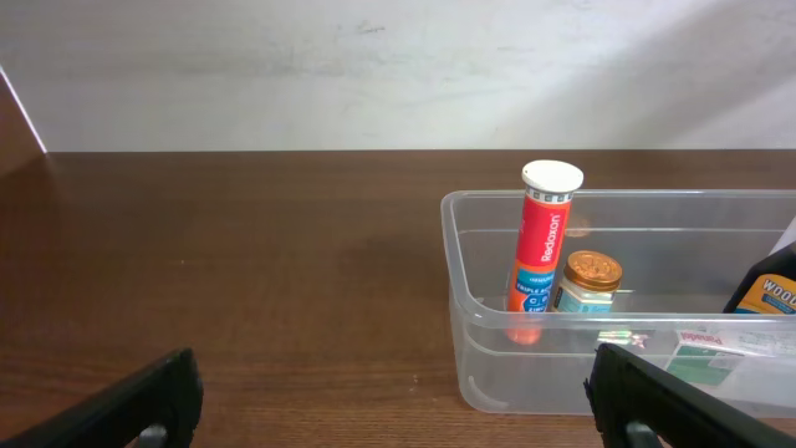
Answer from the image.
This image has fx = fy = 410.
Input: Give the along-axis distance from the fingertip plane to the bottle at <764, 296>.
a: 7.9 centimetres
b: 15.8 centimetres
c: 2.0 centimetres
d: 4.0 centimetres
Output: b
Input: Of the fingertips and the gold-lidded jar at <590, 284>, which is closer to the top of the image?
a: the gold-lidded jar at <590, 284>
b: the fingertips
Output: a
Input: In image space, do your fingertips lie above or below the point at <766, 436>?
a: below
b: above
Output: b
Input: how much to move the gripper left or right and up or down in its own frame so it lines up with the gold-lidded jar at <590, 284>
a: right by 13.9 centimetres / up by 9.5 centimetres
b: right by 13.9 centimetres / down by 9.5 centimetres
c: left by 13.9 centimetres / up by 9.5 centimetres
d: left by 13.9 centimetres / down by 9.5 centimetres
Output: b
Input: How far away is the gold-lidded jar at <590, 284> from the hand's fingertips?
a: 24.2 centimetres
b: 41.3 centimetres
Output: a
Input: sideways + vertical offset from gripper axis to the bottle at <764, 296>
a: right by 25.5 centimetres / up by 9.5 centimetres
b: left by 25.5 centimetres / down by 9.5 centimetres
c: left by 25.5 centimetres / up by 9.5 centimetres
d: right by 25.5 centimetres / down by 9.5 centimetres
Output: d
